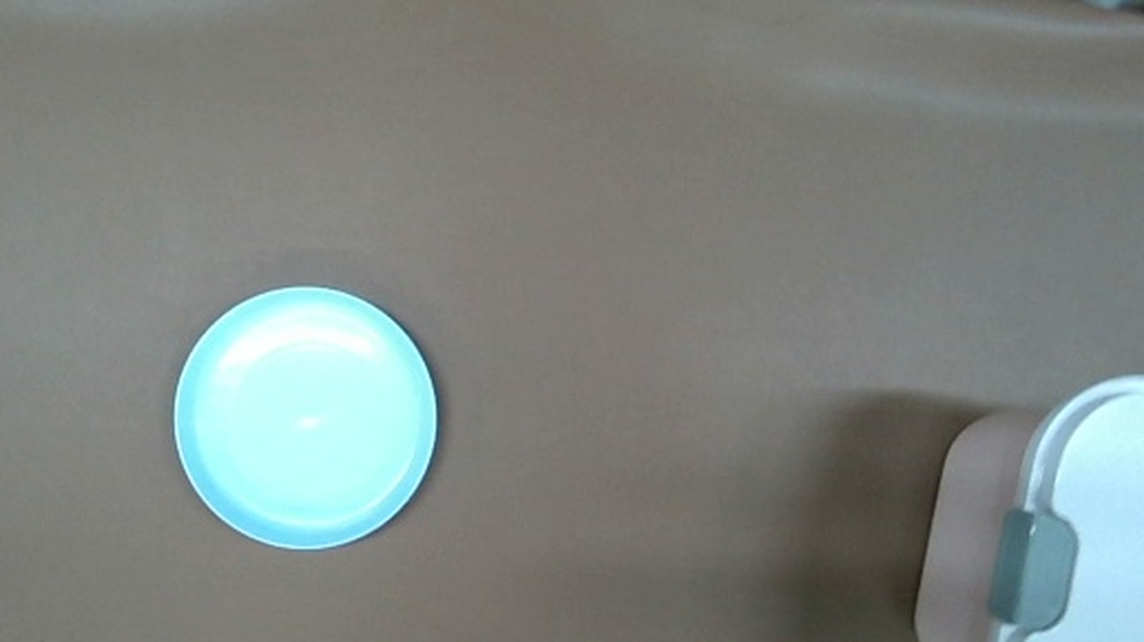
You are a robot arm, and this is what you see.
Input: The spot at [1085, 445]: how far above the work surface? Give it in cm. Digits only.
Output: 15.5
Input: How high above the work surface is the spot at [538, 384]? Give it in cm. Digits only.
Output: 0.0
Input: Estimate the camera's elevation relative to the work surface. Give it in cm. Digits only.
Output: 62.6
